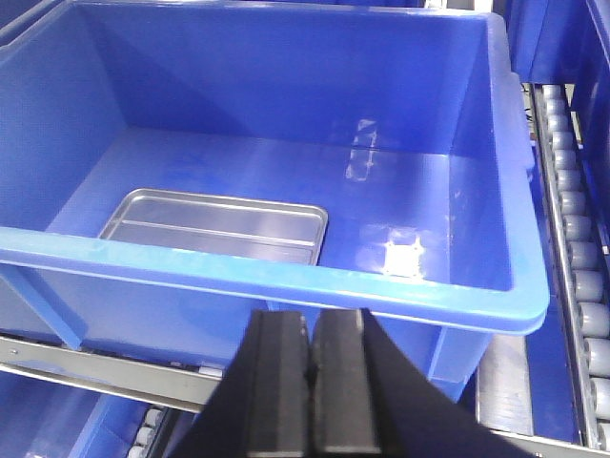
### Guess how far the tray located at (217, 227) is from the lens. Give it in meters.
I'd estimate 0.507 m.

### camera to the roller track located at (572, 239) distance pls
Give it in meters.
It's about 0.480 m away.

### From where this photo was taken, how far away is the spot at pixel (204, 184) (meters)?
0.557 m or so.

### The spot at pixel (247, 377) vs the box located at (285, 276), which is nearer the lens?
The spot at pixel (247, 377), I think.

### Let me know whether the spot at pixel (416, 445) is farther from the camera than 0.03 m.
yes

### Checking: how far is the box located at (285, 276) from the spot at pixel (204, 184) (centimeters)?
approx 32.8 cm

